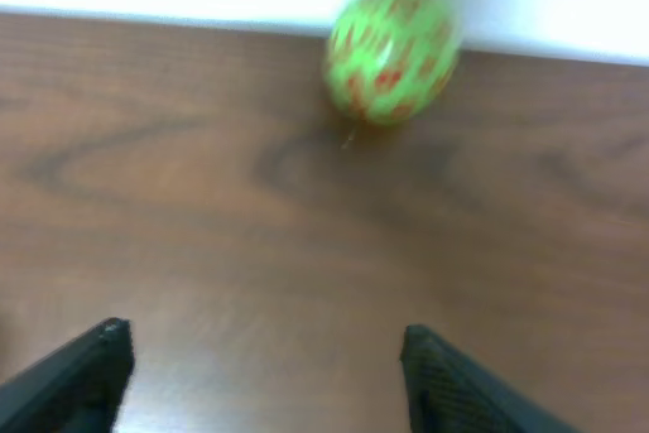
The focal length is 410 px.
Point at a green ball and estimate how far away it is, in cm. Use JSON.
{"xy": [392, 47], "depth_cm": 18.7}
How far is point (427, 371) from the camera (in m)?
0.081
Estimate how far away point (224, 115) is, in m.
0.255
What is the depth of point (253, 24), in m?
0.267
